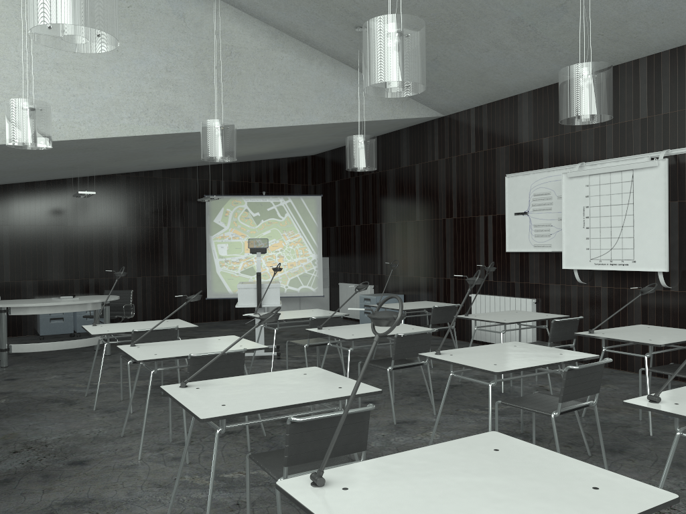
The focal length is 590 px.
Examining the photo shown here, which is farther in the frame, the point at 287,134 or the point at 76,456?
the point at 287,134

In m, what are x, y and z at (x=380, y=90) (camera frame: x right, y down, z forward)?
(0.23, -1.00, 3.58)

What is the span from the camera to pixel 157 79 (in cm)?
655

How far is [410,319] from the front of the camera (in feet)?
31.0

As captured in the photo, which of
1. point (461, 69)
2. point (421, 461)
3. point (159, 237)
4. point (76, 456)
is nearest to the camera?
point (421, 461)

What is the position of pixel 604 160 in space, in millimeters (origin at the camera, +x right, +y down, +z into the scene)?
(2829, -1047, 6425)

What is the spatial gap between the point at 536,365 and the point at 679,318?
319 cm

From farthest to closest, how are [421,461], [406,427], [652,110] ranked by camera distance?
1. [652,110]
2. [406,427]
3. [421,461]

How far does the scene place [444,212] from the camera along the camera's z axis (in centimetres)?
868

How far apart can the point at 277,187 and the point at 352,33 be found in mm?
5041

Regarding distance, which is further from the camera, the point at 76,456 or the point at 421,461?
the point at 76,456

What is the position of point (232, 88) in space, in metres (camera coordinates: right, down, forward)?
(-1.31, -1.98, 7.00)

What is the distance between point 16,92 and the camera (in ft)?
19.1

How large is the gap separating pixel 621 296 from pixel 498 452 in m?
4.93

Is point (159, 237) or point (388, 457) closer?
point (388, 457)

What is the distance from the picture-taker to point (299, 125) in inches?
294

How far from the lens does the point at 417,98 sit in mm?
8319

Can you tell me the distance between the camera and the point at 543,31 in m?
6.07

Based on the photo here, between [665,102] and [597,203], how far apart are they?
1159 mm

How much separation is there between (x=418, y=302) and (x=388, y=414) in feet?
9.02

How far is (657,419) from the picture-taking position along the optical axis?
14.9 feet

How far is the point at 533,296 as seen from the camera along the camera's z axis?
7302mm

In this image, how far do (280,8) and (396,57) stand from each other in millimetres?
4144
